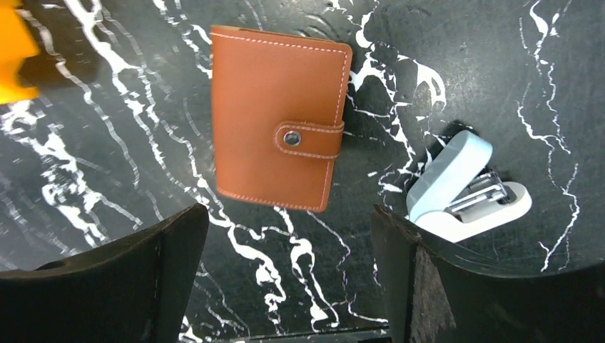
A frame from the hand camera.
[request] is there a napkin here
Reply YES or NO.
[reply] NO
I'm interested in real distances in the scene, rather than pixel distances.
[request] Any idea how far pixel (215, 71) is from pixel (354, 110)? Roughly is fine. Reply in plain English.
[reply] Around 84 millimeters.
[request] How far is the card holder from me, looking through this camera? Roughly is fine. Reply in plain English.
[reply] About 177 millimeters.
